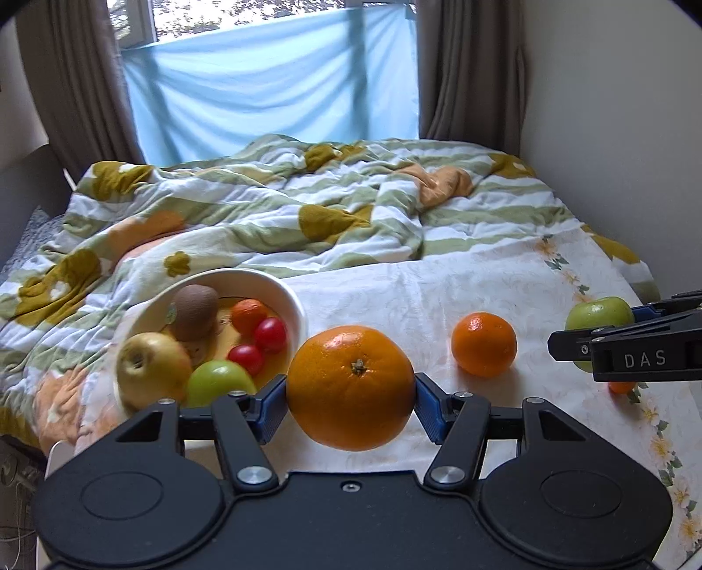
gripper aperture needed for the red cherry tomato near <269, 335>?
=> 2.9 cm
The large orange near <349, 384> — how wide is it in reality?
=> 5.1 cm
Which is the closer of the two, the red cherry tomato near <269, 335> or the large orange near <349, 384>?
=> the large orange
